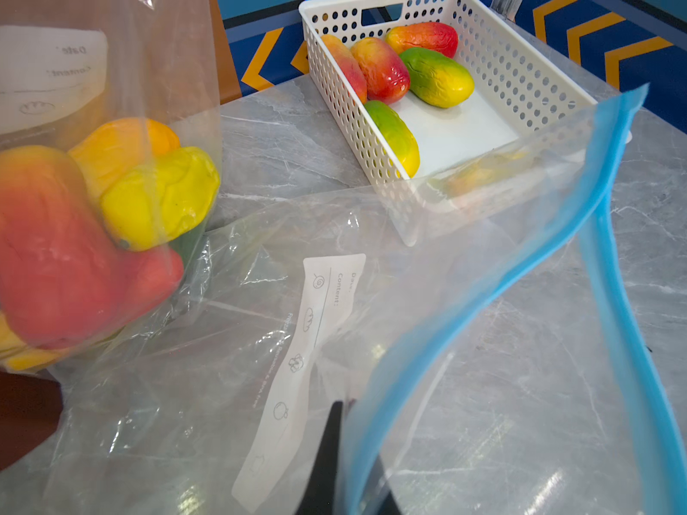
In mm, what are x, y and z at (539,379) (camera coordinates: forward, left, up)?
(261, -179, -104)

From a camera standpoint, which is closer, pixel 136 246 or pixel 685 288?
pixel 136 246

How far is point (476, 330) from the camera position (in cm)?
27.9

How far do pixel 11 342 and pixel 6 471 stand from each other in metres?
0.149

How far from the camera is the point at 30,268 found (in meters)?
0.147

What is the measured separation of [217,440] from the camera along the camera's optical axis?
233mm

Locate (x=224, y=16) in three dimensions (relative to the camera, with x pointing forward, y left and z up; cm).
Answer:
(36.1, 14.9, 28.4)

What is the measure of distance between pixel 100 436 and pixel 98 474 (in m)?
0.024

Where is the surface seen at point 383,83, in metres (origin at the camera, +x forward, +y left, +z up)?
(0.382, -0.054, 0.218)

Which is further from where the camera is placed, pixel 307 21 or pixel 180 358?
pixel 307 21

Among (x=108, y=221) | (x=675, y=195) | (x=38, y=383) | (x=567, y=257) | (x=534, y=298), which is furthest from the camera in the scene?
(x=675, y=195)

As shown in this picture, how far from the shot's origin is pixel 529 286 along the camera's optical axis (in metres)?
0.301

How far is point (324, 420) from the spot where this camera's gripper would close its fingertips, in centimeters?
16.8

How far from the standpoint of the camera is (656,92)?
1.568 ft

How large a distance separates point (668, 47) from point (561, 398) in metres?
0.574

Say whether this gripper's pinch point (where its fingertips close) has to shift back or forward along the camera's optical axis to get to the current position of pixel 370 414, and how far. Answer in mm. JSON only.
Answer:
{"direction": "forward", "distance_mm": 88}

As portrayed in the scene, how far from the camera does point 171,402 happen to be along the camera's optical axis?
9.60 inches

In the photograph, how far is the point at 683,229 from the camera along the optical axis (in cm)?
34.1

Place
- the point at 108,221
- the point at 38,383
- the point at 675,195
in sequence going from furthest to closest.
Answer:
the point at 675,195, the point at 38,383, the point at 108,221

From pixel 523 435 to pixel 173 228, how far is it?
320 millimetres

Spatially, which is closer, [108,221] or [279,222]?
[108,221]

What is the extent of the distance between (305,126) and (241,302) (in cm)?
24.2

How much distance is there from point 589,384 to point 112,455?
40.5cm

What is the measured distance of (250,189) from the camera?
34.5 cm

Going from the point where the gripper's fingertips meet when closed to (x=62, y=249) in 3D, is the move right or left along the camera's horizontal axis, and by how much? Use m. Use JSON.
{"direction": "left", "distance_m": 0.150}

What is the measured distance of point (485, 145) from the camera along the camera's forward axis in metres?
0.389

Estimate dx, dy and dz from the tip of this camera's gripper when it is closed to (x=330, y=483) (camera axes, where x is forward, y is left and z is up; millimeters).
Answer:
(-33, 5, 3)
